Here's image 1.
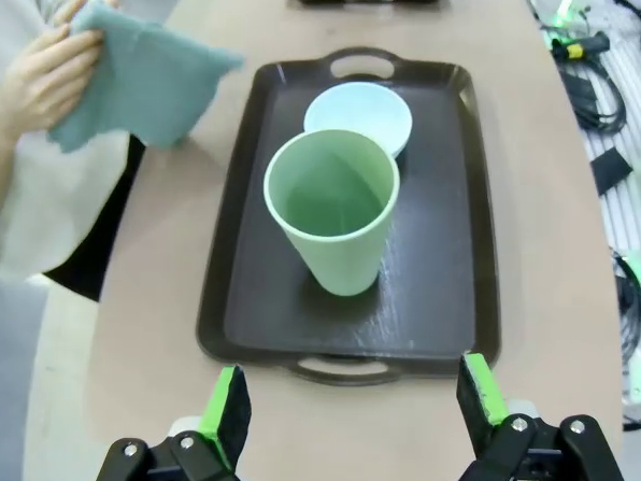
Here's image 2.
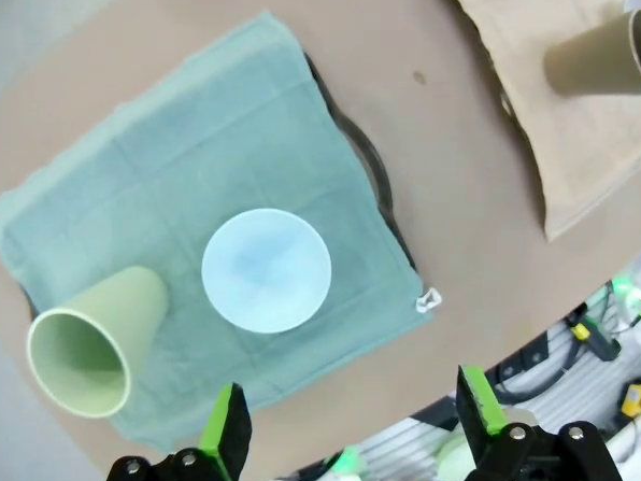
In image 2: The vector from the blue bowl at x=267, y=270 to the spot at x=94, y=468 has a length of 0.427m.
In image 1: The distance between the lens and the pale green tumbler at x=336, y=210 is 0.339m.
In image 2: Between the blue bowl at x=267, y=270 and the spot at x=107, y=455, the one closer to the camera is the blue bowl at x=267, y=270.
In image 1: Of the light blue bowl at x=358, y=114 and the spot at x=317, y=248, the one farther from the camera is the light blue bowl at x=358, y=114.
